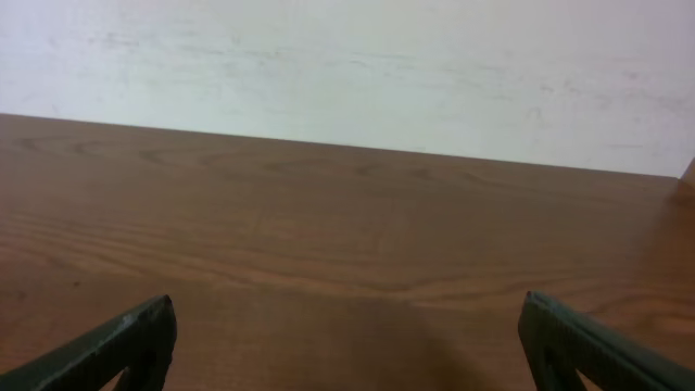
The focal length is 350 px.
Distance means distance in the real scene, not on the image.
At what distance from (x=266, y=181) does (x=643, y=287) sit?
17.68 inches

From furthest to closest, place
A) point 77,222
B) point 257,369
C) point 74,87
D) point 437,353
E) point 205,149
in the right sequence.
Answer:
point 74,87
point 205,149
point 77,222
point 437,353
point 257,369

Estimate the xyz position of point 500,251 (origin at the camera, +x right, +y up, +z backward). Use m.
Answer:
(0.175, -0.065, -0.394)

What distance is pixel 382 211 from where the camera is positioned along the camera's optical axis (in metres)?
0.444

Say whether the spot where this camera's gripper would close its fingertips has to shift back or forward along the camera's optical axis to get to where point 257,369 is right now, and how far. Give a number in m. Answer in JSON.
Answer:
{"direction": "forward", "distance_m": 0.160}

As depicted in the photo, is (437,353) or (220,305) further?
(220,305)

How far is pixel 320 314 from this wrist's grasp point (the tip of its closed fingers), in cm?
21.9

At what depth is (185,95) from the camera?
1.919 feet

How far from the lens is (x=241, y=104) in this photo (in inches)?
22.99

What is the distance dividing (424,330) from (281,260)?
0.495ft

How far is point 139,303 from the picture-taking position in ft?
0.971

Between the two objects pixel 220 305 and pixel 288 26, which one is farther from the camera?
pixel 288 26

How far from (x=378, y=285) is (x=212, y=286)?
153mm

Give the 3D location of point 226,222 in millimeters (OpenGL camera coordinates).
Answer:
(-134, -32, -401)

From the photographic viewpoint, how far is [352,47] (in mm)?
526

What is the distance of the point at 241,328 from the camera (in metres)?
0.283

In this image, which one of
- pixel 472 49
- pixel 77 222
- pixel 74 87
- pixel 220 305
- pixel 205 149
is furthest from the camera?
pixel 74 87

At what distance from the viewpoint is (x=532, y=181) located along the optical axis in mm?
546

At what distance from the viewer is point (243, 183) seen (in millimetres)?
477

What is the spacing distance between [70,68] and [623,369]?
0.764 m

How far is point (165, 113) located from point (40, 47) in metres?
0.215

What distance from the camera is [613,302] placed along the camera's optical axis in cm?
33.9

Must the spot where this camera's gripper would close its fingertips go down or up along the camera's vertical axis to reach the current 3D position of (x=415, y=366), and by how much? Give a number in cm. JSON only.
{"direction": "down", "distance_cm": 9.6}

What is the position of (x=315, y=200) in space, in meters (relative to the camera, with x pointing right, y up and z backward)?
(-0.037, -0.008, -0.453)

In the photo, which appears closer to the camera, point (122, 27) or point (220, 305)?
point (220, 305)

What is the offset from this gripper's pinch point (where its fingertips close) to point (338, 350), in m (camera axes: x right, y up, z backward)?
(-0.004, -0.087, -0.179)

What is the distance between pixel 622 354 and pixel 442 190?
44.8cm
